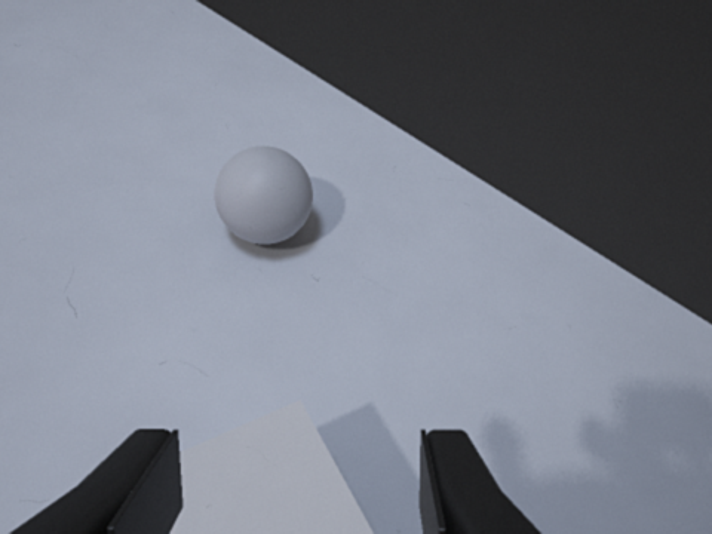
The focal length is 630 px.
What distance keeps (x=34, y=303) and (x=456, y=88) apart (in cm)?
206.8

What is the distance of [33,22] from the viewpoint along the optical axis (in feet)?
1.635

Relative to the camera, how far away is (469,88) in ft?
7.336

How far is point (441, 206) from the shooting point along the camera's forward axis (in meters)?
0.423

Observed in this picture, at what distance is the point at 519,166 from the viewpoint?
1.984 meters

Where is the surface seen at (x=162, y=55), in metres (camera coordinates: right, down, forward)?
(-0.151, -0.165, 0.493)

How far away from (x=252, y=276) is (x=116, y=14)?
11.86 inches

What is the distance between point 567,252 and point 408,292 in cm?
11.7

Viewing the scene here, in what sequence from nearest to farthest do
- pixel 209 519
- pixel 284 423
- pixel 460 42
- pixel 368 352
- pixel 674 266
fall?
pixel 209 519 → pixel 284 423 → pixel 368 352 → pixel 674 266 → pixel 460 42

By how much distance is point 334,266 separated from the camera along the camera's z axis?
37.7 cm

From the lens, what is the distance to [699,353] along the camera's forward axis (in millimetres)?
370

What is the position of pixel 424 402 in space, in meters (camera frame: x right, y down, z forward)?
(0.036, 0.070, 0.325)

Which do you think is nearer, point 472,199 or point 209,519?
point 209,519

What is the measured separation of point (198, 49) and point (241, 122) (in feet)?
0.321

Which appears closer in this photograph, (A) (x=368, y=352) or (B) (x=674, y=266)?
(A) (x=368, y=352)

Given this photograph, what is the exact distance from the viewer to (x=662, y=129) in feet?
7.309

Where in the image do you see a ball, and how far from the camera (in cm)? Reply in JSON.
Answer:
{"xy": [263, 195], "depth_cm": 33.9}

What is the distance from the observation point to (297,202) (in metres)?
0.349
